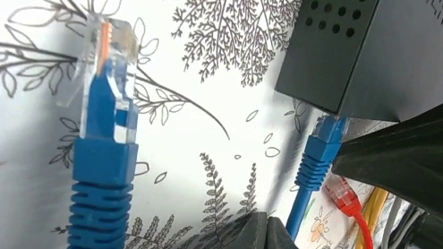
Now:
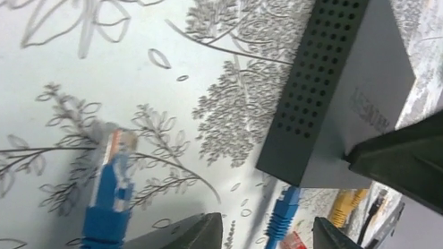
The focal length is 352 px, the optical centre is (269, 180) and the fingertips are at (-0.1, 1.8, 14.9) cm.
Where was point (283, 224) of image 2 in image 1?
[318, 169]
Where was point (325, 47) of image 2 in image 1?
out of view
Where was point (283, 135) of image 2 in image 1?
[314, 37]
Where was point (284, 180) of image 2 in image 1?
[317, 105]
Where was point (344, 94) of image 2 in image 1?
out of view
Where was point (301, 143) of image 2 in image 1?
[341, 46]
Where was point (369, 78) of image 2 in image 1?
out of view
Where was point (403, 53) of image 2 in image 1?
out of view
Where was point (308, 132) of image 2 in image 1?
[352, 27]
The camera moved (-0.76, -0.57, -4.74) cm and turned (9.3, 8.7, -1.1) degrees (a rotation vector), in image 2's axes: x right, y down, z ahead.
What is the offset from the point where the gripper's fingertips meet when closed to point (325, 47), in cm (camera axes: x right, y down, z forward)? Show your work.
Same point in image 1: out of view, so can't triangulate
Estimated depth ≈ 15.8 cm
Right of the camera = (x - centre x) × depth / focal length = (325 - 269) × 15.8 / 352 = 2.5 cm
Down from the camera = (y - centre y) × depth / focal length = (47 - 180) × 15.8 / 352 = -6.0 cm
Offset = (right, down, depth) - fingertips = (2.5, -6.0, 15.8) - (-0.1, 1.8, 14.9) = (2.6, -7.8, 0.9) cm
Between the fingers? no
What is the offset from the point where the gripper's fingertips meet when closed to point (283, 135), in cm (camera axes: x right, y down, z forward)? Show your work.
Same point in image 1: (314, 37)
Lens distortion: small
With the camera's turn undone = (314, 37) rotated by (-9.3, -8.7, 1.1) degrees = (261, 101)
Disparity in y = 101 - 135 = -34 px
Pixels from centre = 101 - 180 = -79 px
Depth = (focal length × move down - pixels from centre × move ahead) / disparity = (352 × (-0.57) - (-79) × (-4.74)) / (-34) = (-200.64 - 374.46) / (-34) = -575.1 / (-34) = 16.9 cm
Right of the camera = (x - centre x) × depth / focal length = (283 - 269) × 16.9 / 352 = 0.7 cm
Down from the camera = (y - centre y) × depth / focal length = (135 - 180) × 16.9 / 352 = -2.2 cm
Offset = (right, down, depth) - fingertips = (0.7, -2.2, 16.9) - (-0.1, 1.8, 14.9) = (0.8, -4.0, 2.0) cm
Between the fingers? no
